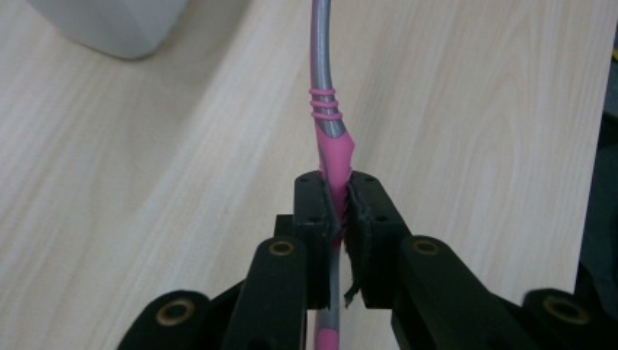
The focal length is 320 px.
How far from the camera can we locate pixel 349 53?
0.20m

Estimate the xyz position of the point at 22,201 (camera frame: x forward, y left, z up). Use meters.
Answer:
(0.164, 0.149, -0.014)

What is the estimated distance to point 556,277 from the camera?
176mm

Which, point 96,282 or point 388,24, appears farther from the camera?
point 388,24

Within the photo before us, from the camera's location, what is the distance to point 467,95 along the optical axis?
198mm

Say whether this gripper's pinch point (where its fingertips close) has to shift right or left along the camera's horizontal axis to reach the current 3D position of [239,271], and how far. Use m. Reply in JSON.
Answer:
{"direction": "left", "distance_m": 0.045}

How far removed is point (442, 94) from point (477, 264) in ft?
0.34

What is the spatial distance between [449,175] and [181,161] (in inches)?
6.04

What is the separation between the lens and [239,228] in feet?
0.55

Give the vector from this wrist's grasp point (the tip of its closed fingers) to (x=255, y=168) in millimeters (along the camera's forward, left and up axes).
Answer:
(64, 39, 11)

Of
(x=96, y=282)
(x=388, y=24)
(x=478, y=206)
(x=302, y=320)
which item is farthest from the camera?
(x=388, y=24)

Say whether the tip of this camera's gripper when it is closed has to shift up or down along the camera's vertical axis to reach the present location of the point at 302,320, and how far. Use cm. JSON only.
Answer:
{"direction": "down", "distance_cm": 1.6}

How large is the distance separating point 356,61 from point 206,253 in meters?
0.14

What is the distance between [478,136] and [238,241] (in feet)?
0.51

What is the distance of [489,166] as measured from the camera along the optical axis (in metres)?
0.19

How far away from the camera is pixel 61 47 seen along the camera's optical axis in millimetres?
186

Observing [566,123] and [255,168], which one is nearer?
[255,168]

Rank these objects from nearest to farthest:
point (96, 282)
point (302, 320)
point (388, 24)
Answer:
point (302, 320), point (96, 282), point (388, 24)

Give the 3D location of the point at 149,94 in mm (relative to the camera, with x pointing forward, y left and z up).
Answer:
(183, 93, 47)

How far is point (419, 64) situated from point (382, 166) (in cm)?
7.3

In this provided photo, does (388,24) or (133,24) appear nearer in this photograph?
(133,24)

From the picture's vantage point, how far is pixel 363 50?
0.656 feet

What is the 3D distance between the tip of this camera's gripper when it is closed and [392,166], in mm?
81

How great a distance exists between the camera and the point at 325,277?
3.00 inches

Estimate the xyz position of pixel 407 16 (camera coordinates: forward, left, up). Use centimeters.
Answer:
(20.9, -6.5, 10.5)

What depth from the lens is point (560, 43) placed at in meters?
0.21

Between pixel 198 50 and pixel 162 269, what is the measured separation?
0.419ft
